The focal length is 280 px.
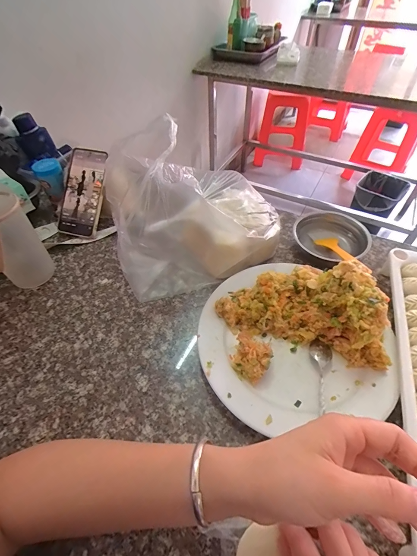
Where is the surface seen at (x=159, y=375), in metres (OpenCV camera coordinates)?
(-0.064, 0.126, 0.366)

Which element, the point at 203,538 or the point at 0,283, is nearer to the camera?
the point at 203,538

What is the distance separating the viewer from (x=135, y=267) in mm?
472

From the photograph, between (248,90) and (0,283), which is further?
(248,90)

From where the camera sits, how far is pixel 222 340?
0.38 meters

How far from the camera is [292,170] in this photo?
1993 mm

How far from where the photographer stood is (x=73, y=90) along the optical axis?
67.6 cm

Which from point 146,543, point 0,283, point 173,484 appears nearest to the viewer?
point 173,484

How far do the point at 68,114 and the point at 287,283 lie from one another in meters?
0.74

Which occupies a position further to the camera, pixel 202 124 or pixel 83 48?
pixel 202 124

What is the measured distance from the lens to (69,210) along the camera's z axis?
54.3 cm

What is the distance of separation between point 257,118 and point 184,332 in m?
2.18

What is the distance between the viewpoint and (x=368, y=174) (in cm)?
149.5

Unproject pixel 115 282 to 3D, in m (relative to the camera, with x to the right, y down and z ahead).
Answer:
(-0.155, 0.008, 0.469)

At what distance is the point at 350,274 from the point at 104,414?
335 millimetres

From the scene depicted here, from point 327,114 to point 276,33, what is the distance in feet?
4.18

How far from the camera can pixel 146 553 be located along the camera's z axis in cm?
25.9

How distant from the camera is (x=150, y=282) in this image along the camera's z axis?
46.3cm

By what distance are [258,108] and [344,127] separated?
0.80m

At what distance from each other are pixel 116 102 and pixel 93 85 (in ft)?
0.76

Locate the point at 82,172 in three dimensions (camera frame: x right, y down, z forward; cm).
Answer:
(-24.0, -20.0, 53.5)

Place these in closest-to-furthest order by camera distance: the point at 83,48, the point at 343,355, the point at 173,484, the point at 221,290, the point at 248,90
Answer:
the point at 173,484
the point at 343,355
the point at 221,290
the point at 83,48
the point at 248,90

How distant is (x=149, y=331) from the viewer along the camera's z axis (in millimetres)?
408
